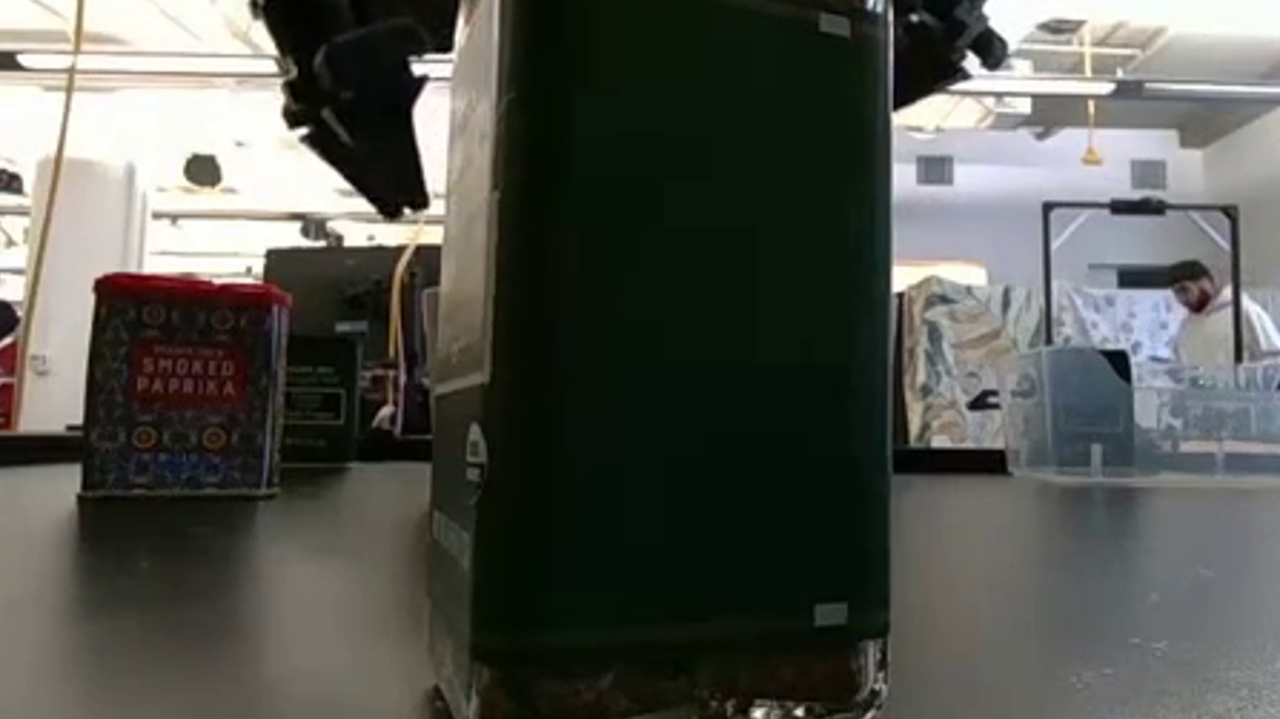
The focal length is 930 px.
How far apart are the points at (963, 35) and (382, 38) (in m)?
0.37
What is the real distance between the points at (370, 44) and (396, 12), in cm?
2.3
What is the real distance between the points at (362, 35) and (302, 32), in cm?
7.5
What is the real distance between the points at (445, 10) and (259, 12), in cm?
10.5
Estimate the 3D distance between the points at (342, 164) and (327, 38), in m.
0.14
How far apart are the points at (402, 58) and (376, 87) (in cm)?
3.0
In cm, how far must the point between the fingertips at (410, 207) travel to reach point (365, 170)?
4.6
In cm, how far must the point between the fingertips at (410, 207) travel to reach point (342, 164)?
5.6
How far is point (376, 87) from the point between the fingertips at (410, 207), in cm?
9.4
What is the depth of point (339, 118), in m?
0.51
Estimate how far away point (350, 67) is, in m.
0.48
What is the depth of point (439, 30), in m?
0.57
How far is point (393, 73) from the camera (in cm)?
51.4
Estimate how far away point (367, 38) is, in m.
0.48
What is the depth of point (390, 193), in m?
0.61
